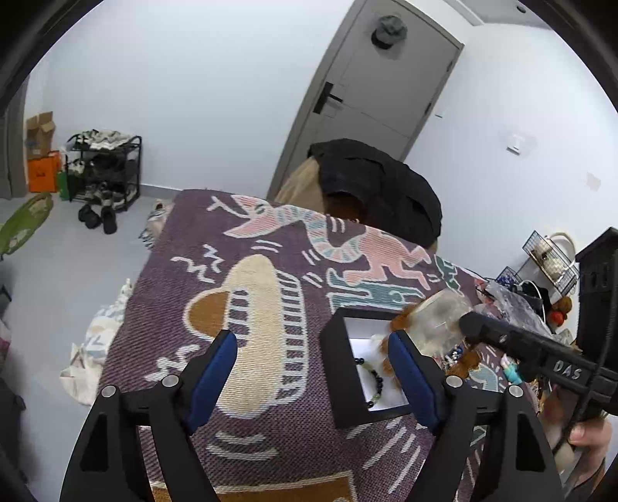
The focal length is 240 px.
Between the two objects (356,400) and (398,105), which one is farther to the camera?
(398,105)

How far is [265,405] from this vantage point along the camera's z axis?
0.636ft

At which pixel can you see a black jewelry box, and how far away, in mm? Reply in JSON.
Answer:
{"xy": [340, 390], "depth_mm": 208}

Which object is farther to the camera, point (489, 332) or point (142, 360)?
point (142, 360)

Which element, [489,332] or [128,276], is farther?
[128,276]

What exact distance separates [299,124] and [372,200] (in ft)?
3.437

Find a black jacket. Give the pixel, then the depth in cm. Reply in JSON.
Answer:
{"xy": [381, 185], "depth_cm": 65.7}

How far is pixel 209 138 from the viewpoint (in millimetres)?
1314

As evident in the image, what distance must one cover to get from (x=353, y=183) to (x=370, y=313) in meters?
0.440

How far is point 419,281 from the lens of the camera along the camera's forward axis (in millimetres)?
482

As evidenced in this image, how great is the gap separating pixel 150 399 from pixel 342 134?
5.647ft

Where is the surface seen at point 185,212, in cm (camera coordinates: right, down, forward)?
(-20.0, -8.9, 33.3)

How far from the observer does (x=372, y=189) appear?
2.086ft

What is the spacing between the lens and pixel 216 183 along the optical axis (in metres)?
1.558

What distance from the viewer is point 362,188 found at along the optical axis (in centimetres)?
61.4

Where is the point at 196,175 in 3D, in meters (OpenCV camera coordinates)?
(-0.830, -0.671, 1.476)

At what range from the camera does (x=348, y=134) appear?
4.786 feet

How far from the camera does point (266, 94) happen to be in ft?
3.889

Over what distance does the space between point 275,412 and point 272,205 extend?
0.336 m
